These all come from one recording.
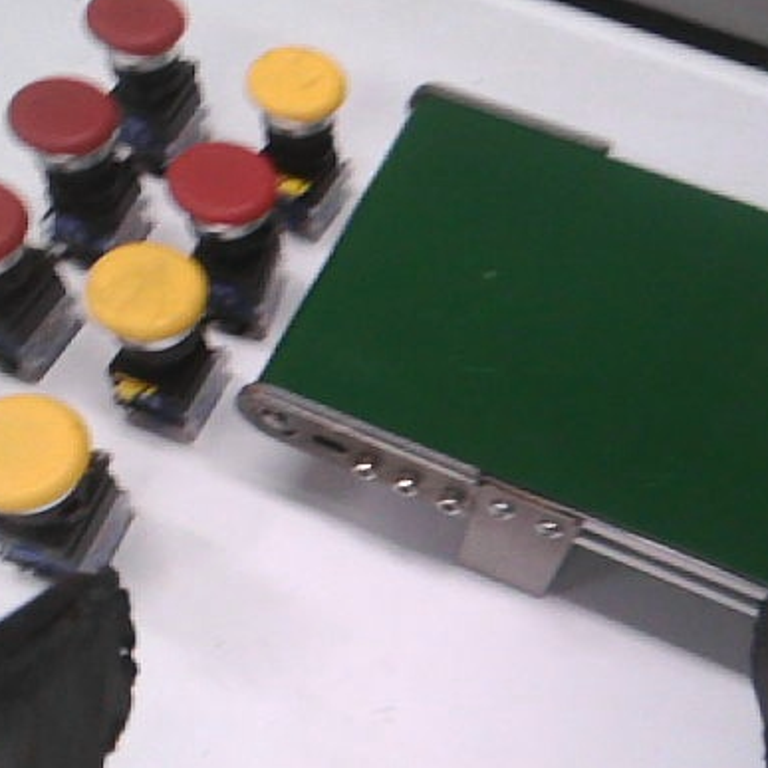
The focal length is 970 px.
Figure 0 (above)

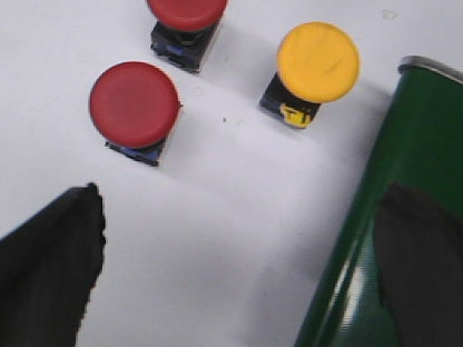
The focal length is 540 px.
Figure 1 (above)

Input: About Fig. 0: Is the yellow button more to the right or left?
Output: Left.
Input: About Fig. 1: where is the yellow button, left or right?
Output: Right.
